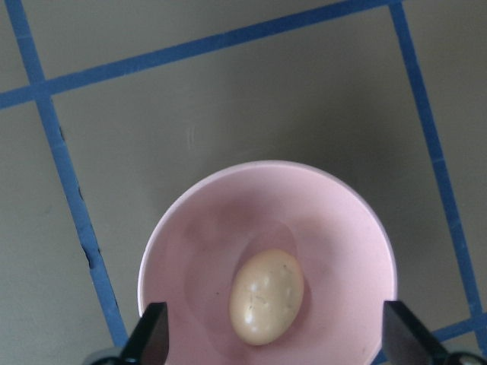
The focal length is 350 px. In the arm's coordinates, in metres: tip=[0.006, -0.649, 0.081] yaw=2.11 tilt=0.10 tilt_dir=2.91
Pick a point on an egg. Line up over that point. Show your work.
Egg: at (268, 287)
Where the gripper would land: (261, 279)
Gap right in the picture ≈ 0.003 m
Gap up in the picture ≈ -0.004 m
Picture right, in the arm's axes = (cos(yaw), sin(yaw)) = (cos(2.11), sin(2.11)) = (-0.513, 0.858)
Picture up, in the arm's axes = (-sin(yaw), cos(yaw)) = (-0.858, -0.513)
Move = gap right · picture right + gap up · picture up = 0.003 · (-0.513, 0.858) + (-0.004) · (-0.858, -0.513) = (0.002, 0.005) m
Target = tip + move = (0.006, -0.649) + (0.002, 0.005) = (0.008, -0.644) m
Distance to move = √(0.002² + 0.005²) = 0.005 m
Already lined up (within 0.02 m)? 0.005 < 0.02, so yes
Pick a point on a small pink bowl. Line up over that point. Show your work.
Small pink bowl: at (254, 207)
Where the gripper would land: (261, 279)
Gap right in the picture ≈ -0.002 m
Gap up in the picture ≈ 0.041 m
Picture right, in the arm's axes = (cos(yaw), sin(yaw)) = (cos(2.11), sin(2.11)) = (-0.513, 0.858)
Picture up, in the arm's axes = (-sin(yaw), cos(yaw)) = (-0.858, -0.513)
Move = gap right · picture right + gap up · picture up = -0.002 · (-0.513, 0.858) + 0.041 · (-0.858, -0.513) = (-0.034, -0.023) m
Target = tip + move = (0.006, -0.649) + (-0.034, -0.023) = (-0.028, -0.672) m
Distance to move = √((-0.034)² + (-0.023)²) = 0.041 m
Already lined up (within 0.02 m)? 0.041 ≥ 0.02, so no
